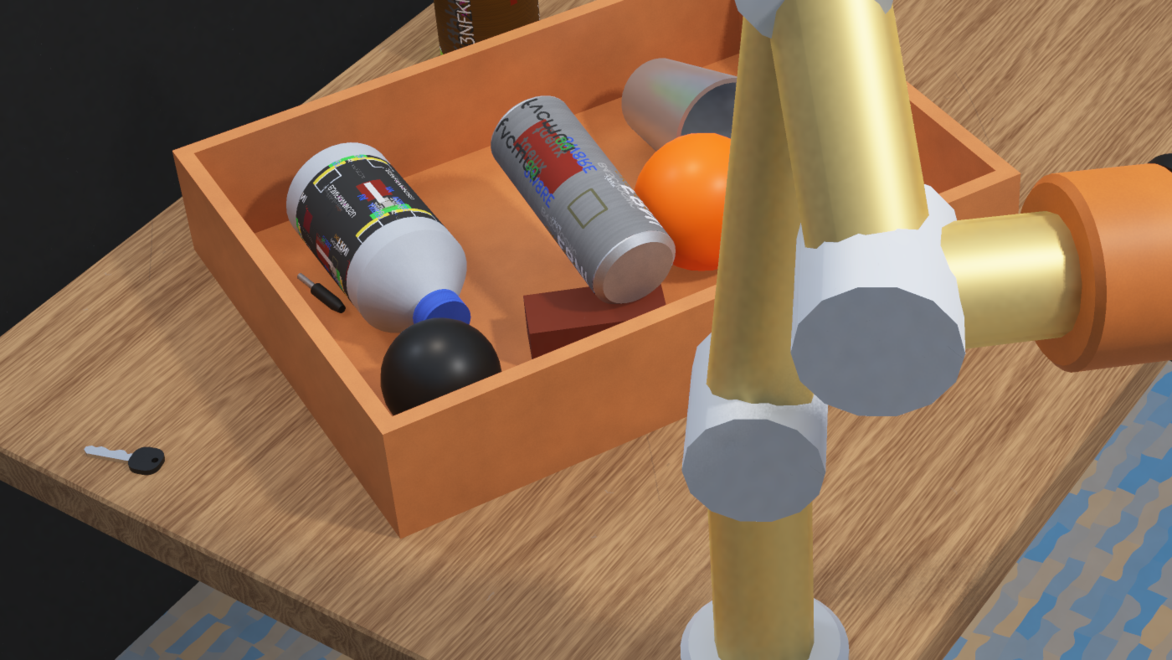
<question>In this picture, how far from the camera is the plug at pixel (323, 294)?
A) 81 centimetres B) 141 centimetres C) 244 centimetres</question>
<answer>B</answer>
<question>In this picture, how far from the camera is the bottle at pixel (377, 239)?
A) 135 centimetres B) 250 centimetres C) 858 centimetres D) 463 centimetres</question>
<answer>A</answer>
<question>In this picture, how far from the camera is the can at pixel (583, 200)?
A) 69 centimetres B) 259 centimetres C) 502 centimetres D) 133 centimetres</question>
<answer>D</answer>
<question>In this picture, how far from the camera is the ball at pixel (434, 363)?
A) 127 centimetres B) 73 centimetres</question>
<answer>A</answer>
